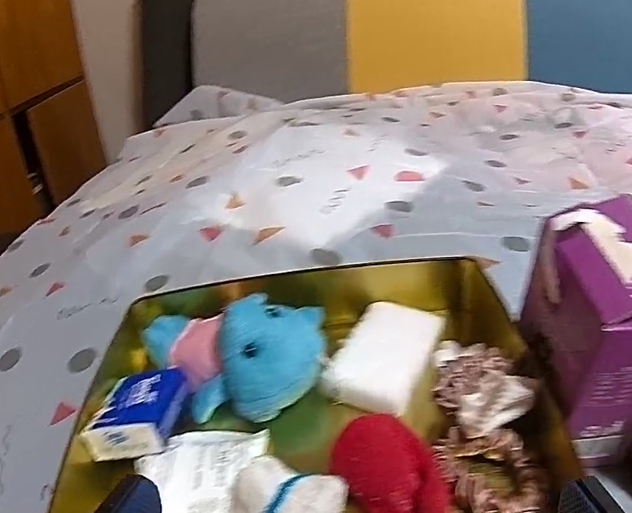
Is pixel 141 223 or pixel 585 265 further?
pixel 141 223

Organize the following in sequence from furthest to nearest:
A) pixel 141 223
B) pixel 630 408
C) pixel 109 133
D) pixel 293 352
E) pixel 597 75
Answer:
pixel 109 133, pixel 597 75, pixel 141 223, pixel 293 352, pixel 630 408

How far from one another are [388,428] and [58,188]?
1.338m

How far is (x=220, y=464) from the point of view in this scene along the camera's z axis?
0.825ft

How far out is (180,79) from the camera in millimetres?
1161

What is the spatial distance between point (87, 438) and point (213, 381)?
0.094 meters

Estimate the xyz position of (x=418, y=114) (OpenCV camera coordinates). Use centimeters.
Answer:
(19.5, -28.4, 90.1)

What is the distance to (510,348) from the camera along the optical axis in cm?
28.7

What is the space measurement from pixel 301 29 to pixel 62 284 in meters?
0.785

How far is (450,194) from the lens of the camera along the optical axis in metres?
0.588

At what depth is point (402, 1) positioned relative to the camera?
0.940 m

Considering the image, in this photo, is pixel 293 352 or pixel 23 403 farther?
pixel 23 403

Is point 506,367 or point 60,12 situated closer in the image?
point 506,367

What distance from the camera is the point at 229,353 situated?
286 mm

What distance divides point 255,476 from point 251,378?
74 millimetres

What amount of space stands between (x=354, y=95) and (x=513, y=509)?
908mm

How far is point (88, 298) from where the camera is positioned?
18.73 inches

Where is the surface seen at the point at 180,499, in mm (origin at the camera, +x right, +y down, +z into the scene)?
(-76, 127, 226)

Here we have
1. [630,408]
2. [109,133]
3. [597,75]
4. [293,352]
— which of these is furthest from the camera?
[109,133]

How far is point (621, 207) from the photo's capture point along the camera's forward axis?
0.243 metres

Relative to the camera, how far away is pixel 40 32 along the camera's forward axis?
3.748ft

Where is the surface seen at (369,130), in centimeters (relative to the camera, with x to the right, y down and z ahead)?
(8.0, -19.7, 72.3)

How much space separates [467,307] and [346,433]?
0.174 meters
